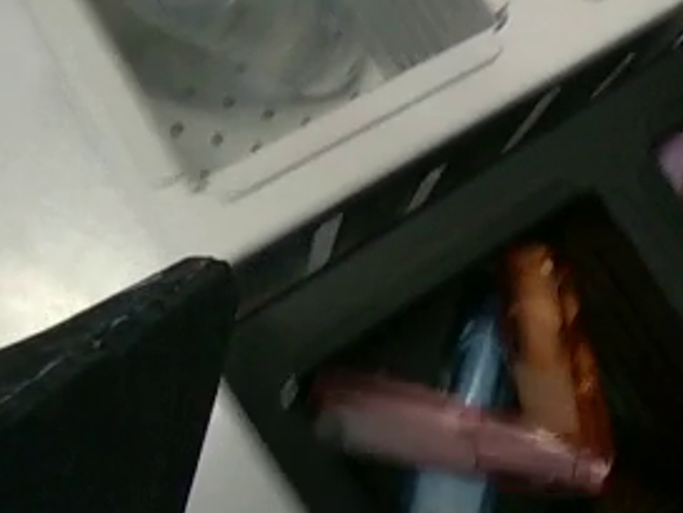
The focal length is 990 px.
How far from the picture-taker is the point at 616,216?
20.4 cm

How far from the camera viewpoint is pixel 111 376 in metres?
0.117

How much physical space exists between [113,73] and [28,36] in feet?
0.492

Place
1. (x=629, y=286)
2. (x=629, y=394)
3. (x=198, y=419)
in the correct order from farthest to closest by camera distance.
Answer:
(x=629, y=394), (x=629, y=286), (x=198, y=419)

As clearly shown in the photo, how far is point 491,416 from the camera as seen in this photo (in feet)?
0.879

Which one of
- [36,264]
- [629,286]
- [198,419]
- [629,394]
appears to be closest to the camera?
[198,419]

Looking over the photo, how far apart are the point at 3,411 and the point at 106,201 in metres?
0.238

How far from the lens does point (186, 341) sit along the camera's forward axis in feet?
0.464

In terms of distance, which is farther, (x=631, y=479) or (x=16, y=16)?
(x=16, y=16)

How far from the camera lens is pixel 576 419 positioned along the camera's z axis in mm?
265

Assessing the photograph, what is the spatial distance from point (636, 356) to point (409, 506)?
0.084 meters

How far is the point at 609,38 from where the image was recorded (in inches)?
8.28

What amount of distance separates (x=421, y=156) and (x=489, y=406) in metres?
0.105

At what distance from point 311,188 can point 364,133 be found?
16 millimetres

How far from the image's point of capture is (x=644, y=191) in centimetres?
20.5

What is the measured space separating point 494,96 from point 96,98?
0.261 feet

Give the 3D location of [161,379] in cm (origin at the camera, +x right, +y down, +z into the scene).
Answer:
(-2.2, 1.5, 13.3)

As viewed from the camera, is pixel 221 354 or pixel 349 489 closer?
pixel 221 354

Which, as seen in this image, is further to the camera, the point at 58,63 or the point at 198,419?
the point at 58,63

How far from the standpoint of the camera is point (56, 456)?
10.6 centimetres

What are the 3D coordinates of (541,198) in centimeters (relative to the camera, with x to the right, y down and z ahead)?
(4.2, -1.2, 20.3)

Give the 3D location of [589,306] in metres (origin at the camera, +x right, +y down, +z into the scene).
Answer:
(0.063, 0.013, 0.247)

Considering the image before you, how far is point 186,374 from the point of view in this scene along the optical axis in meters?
0.141
